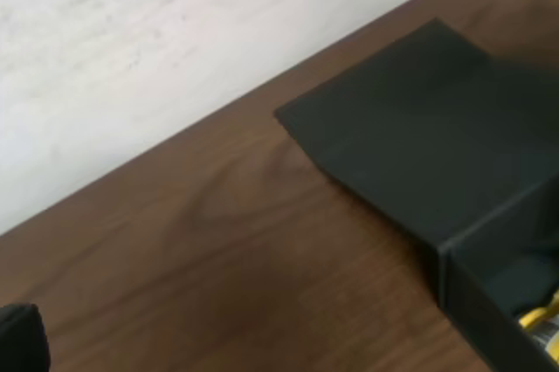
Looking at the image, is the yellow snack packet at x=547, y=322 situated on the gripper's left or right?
Right for the yellow snack packet at x=547, y=322.

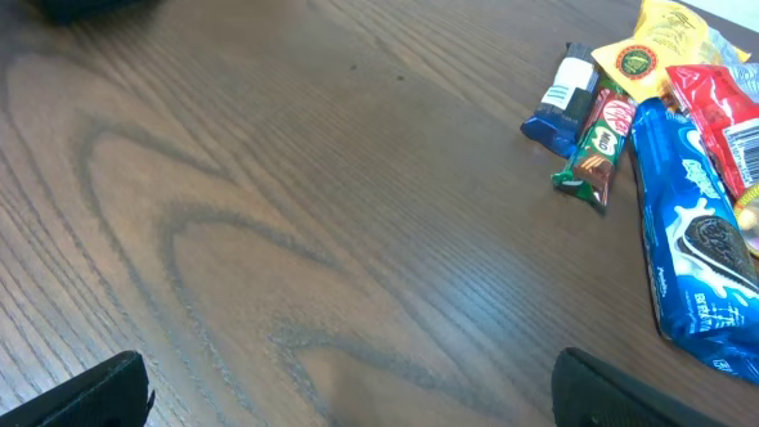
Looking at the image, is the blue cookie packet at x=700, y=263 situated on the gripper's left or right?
Right for the blue cookie packet at x=700, y=263.

